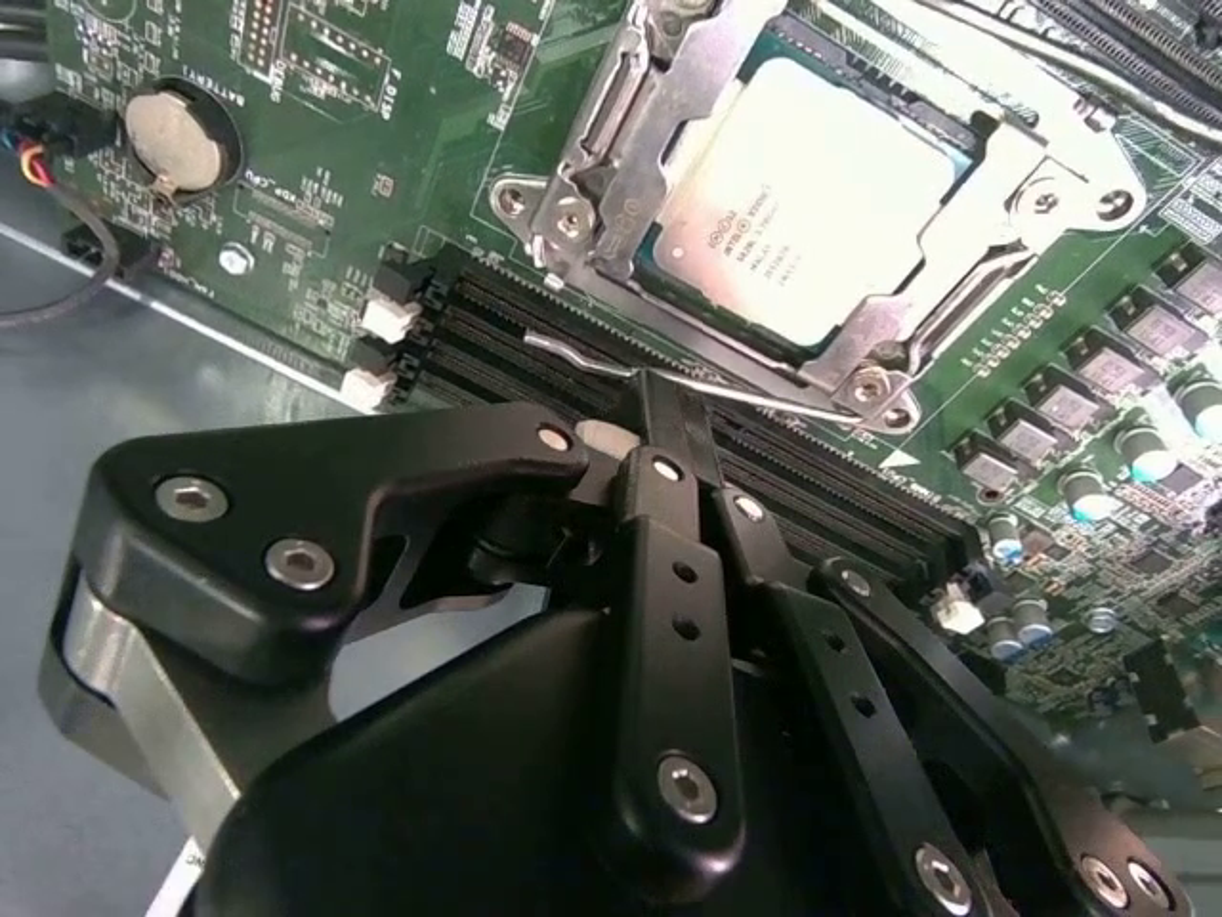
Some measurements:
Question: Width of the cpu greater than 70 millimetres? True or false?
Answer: False

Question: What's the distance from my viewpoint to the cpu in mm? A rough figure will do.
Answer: 133 millimetres

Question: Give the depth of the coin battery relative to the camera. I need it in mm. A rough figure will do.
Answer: 152 millimetres

